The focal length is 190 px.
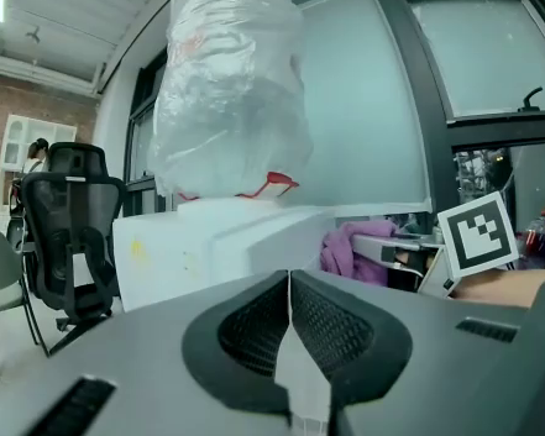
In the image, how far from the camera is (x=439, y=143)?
1.450 feet

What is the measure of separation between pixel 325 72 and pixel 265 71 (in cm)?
71.6

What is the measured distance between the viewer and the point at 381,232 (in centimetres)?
23.3

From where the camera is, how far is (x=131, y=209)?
5.905 ft

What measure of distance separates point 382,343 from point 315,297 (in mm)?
39

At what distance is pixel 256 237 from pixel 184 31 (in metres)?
0.316

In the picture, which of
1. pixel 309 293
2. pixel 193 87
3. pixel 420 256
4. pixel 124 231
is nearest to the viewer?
pixel 309 293

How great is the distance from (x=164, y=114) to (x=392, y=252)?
0.334 metres

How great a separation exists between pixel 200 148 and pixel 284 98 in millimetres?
135

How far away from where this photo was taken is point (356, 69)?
23.42 inches

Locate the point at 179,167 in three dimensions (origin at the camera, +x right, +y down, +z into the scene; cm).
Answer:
(-12.1, -6.2, 22.4)

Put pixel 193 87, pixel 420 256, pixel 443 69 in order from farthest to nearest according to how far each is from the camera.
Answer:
pixel 443 69 → pixel 193 87 → pixel 420 256

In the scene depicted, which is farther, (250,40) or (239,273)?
(250,40)

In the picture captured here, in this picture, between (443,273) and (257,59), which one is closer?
(443,273)

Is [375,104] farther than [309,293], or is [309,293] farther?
[375,104]

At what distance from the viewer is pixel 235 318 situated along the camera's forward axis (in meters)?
0.073

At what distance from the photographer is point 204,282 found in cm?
14.0

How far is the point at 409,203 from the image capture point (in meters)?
0.587

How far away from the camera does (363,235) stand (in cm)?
23.9

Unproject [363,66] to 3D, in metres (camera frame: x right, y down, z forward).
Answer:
(0.391, -0.639, 0.575)

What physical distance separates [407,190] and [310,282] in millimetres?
693

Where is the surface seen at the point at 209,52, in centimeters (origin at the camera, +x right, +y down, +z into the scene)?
(-8.7, -20.8, 17.7)

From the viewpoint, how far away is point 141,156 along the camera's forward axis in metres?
1.602
